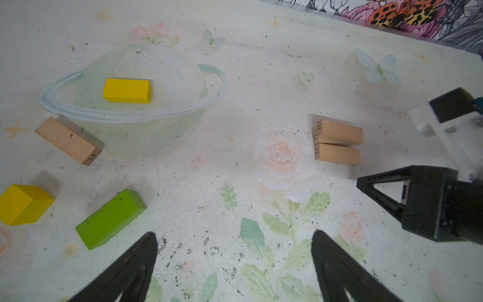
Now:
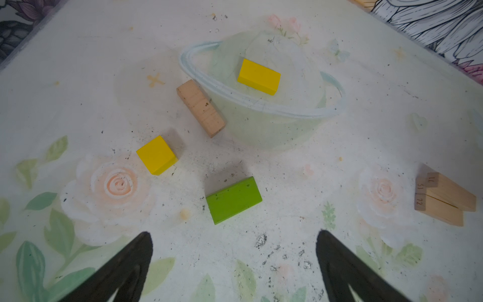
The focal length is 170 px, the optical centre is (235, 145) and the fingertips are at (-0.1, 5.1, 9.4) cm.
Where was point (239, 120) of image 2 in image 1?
[117, 137]
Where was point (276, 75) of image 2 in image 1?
[144, 83]
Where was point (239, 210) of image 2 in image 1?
[114, 227]
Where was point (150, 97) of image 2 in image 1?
[11, 148]
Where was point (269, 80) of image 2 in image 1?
[138, 91]
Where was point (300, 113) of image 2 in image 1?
[182, 109]
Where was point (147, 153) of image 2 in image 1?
out of view
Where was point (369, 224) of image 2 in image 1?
[272, 189]
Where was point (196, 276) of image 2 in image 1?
out of view
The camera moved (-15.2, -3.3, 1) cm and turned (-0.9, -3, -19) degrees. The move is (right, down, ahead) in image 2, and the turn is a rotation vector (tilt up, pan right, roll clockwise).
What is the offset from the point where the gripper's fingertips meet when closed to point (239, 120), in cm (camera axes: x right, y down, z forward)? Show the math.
Match in image 1: (117, 137)
Lens distortion: small
Without the rotation = (117, 137) rotated by (0.9, 3, 19) degrees = (138, 99)
Parallax in x = 138 − 239 = -101 px
Pixels from centre = 138 − 235 = -97 px
Depth = (focal length × move right − pixels from centre × move ahead) ÷ parallax = (170 × (-15.2) − (-97) × 1) ÷ (-101) = (-2584 − (-97)) ÷ (-101) = -2487 ÷ (-101) = 24.6 cm
Right of the camera ≈ 0.6 cm
Down from the camera ≈ -3.4 cm
Offset = (right, down, depth) − fingertips = (0.6, -3.4, 24.6) − (-0.1, 5.1, 9.4) = (0.7, -8.5, 15.2) cm
Between the fingers? no
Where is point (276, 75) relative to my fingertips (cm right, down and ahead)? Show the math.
Match in image 1: (144, 83)
Lens distortion: small
Without the rotation = (144, 83) rotated by (0.9, 3, 19) degrees = (179, 57)
Parallax in x = 179 − 276 = -97 px
Pixels from centre = 179 − 235 = -56 px
Depth = (focal length × move right − pixels from centre × move ahead) ÷ parallax = (170 × (-15.2) − (-56) × 1) ÷ (-97) = (-2584 − (-56)) ÷ (-97) = -2528 ÷ (-97) = 26.1 cm
Right of the camera ≈ 6.2 cm
Down from the camera ≈ -10.1 cm
Offset = (right, down, depth) − fingertips = (6.2, -10.1, 26.1) − (-0.1, 5.1, 9.4) = (6.3, -15.2, 16.7) cm
Between the fingers? no
